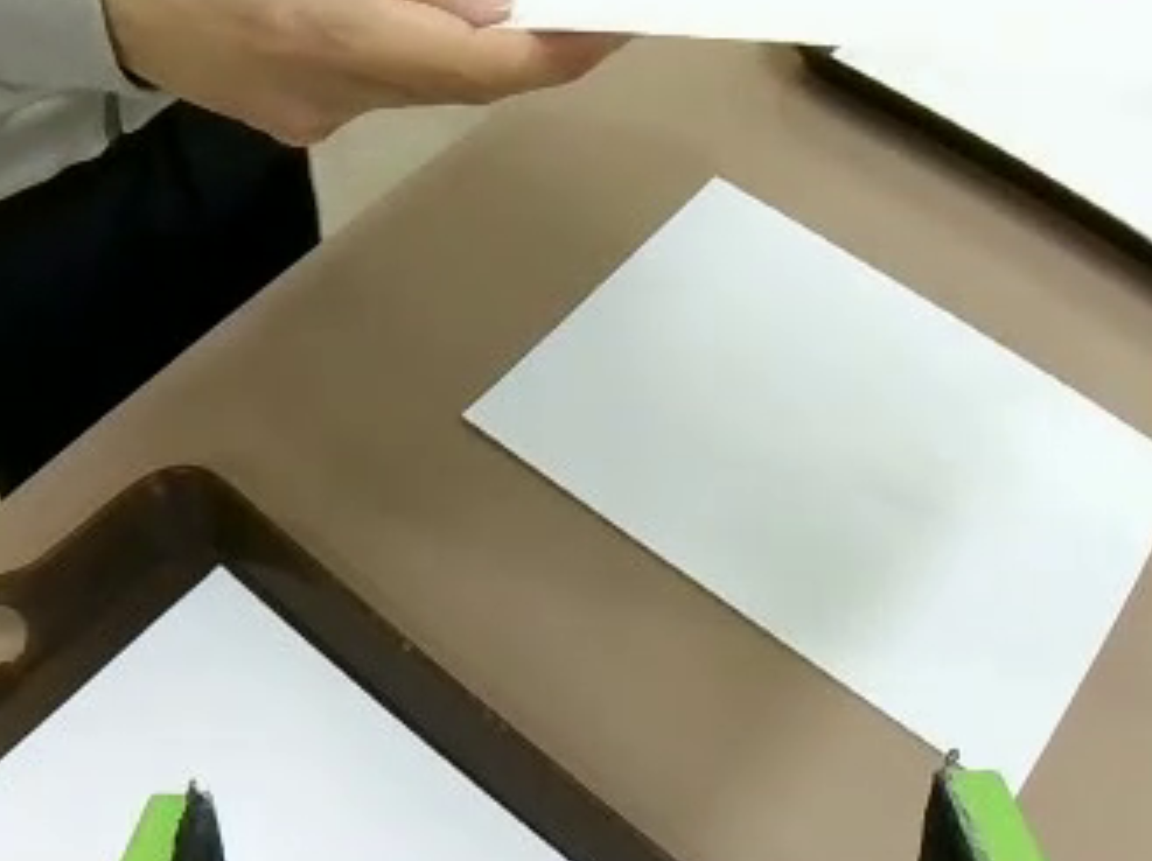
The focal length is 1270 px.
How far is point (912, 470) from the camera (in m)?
0.57
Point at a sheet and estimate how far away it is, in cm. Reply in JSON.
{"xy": [940, 523], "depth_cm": 55.9}
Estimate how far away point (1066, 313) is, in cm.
63.5
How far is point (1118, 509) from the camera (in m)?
0.57
